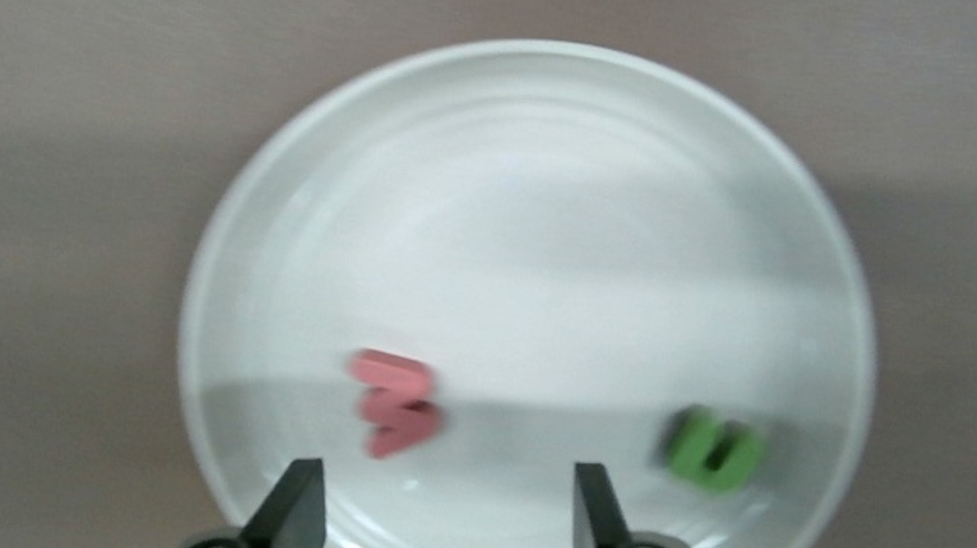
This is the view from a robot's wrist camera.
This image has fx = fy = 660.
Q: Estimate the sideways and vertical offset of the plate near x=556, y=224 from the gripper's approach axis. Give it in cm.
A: right: 3.0 cm, up: 6.5 cm
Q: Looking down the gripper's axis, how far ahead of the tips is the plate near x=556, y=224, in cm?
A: around 4.2 cm
